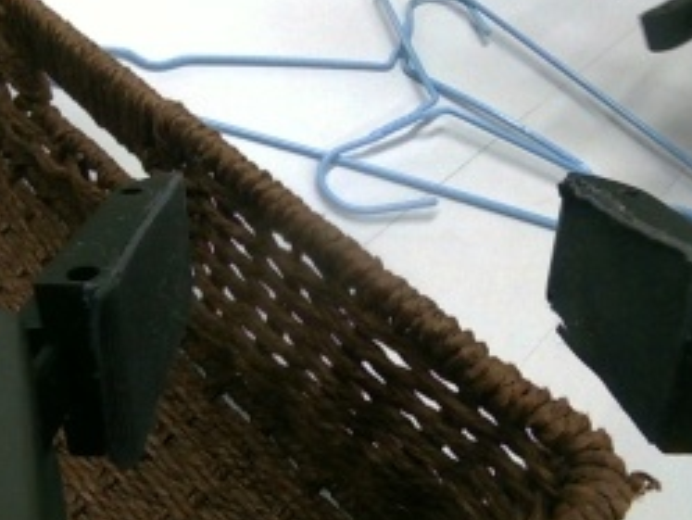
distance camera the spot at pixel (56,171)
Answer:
23.7 cm.
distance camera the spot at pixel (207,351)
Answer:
23.1 cm.
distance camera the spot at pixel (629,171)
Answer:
35.7 cm.
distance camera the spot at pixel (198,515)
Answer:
20.6 cm.
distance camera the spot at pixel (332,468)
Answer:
20.7 cm.
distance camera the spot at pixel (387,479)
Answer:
17.5 cm.
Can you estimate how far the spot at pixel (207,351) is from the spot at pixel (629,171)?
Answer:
26.8 cm.
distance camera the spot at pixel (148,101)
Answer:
17.3 cm.
